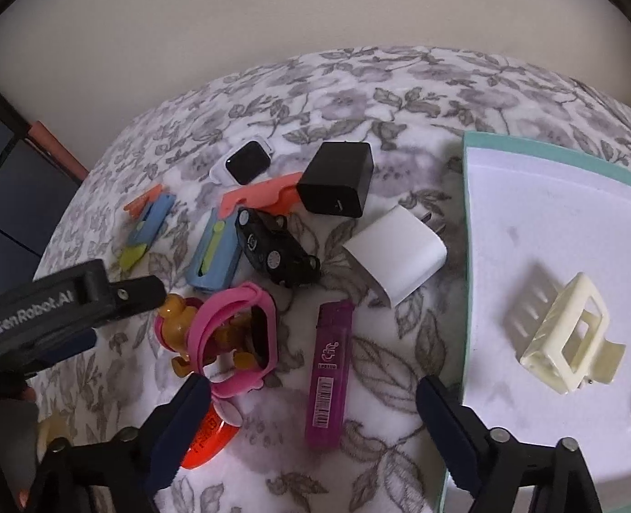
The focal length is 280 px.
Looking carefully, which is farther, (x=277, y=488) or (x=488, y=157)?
(x=488, y=157)

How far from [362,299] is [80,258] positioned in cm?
43.5

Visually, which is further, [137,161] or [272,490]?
[137,161]

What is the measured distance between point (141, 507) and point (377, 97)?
1.089 ft

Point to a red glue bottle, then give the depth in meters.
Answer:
(210, 442), 0.124 meters

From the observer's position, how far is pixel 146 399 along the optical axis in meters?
0.170

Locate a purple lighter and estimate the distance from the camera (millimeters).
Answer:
[329, 373], 133 millimeters

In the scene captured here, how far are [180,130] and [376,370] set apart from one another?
0.452 metres

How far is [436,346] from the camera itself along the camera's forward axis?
0.436 feet

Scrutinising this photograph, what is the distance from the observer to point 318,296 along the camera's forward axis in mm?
169

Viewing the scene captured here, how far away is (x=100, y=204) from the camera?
396 mm

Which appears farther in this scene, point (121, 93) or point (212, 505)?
point (121, 93)

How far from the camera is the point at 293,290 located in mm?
176

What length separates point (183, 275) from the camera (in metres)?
0.217

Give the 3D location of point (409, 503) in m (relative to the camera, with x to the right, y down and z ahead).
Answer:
(0.049, 0.120, 0.094)

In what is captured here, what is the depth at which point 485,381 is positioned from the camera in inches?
4.41

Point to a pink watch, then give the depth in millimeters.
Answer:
(238, 341), 142 millimeters

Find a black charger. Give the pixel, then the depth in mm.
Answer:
(338,179), 173 mm

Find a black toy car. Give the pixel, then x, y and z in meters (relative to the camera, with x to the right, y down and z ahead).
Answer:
(274, 250), at (-0.023, -0.004, 0.158)

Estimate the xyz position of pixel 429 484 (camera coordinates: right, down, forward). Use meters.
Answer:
(0.058, 0.110, 0.096)

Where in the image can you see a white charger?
(397, 254)

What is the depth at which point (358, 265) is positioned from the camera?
0.494 ft

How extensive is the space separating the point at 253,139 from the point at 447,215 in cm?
17.1
